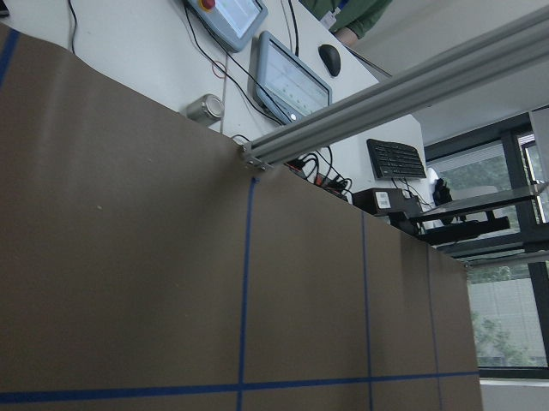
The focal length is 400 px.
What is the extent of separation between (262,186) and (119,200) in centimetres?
28.2

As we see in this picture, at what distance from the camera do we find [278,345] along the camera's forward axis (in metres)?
0.66

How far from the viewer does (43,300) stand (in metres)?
0.41

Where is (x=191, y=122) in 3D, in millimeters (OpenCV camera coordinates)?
(-130, -134, 627)

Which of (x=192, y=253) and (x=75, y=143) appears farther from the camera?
(x=192, y=253)

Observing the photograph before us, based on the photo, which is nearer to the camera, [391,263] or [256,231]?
[256,231]

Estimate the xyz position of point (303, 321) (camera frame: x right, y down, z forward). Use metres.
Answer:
(0.053, 0.210, 0.728)

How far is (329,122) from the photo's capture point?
600 mm

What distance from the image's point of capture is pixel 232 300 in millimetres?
609

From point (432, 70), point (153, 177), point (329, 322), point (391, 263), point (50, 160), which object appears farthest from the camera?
point (391, 263)

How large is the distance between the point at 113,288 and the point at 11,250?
0.382 feet

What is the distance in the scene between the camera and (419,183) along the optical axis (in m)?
1.61

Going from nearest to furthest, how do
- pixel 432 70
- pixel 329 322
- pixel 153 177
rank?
pixel 432 70
pixel 153 177
pixel 329 322

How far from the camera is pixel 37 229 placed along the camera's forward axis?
0.42 m

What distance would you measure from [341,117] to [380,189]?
0.66 meters

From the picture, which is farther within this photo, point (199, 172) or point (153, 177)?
point (199, 172)

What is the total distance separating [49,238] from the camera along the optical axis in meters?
0.43

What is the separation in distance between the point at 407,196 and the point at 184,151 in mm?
1065

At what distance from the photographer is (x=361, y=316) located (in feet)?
2.91

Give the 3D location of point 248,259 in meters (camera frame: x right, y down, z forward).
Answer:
(-0.043, 0.085, 0.655)

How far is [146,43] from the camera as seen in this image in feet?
2.37

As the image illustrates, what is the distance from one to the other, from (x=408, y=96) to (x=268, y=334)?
42.2 cm

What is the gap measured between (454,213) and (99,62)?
0.92m
